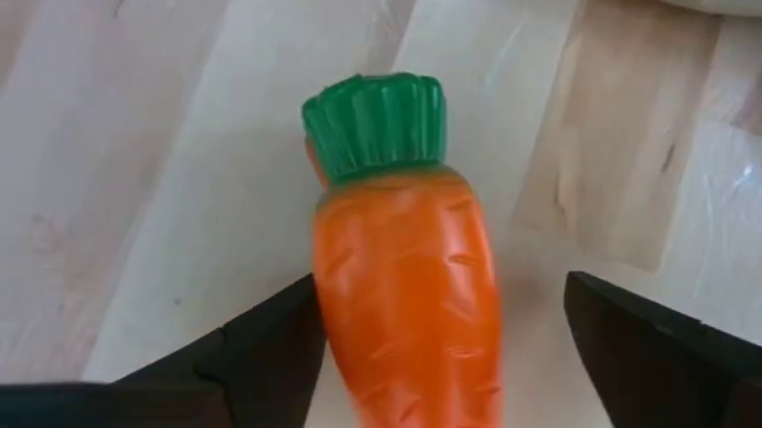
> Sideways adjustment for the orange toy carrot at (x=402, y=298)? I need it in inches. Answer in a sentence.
I'd say 0.5 inches left.
